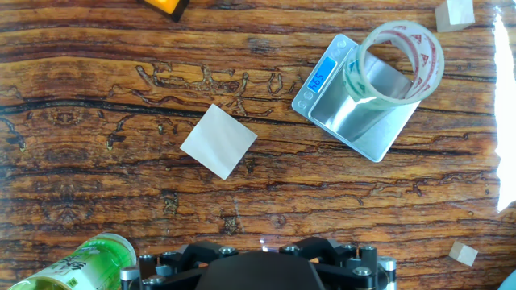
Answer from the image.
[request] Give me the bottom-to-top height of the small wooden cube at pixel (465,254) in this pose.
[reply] 0.020 m
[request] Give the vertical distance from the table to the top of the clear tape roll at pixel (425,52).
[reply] 0.082 m
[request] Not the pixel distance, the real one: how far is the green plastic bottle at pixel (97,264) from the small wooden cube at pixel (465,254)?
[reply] 0.408 m
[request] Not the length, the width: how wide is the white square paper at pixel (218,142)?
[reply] 0.057 m
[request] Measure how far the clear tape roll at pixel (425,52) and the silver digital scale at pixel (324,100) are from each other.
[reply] 0.117 m
